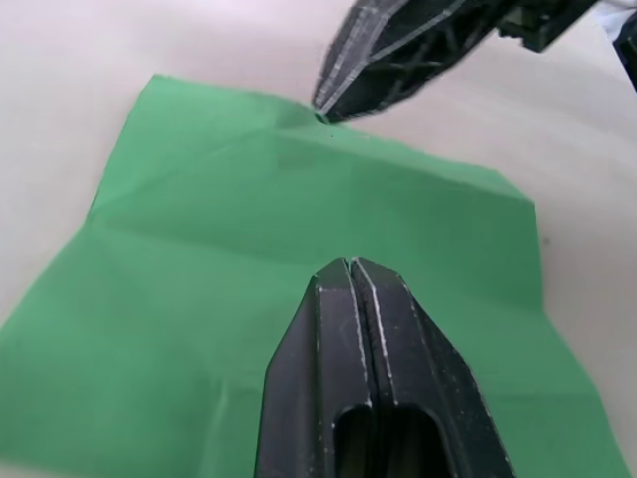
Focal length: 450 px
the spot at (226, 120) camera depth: 0.162 m.
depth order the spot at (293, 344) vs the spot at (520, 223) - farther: The spot at (520, 223).
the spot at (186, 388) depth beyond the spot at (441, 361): 0.031 m.
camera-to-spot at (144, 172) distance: 0.141 m.
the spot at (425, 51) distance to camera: 0.119 m.
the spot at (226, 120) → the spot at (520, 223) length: 0.116 m.
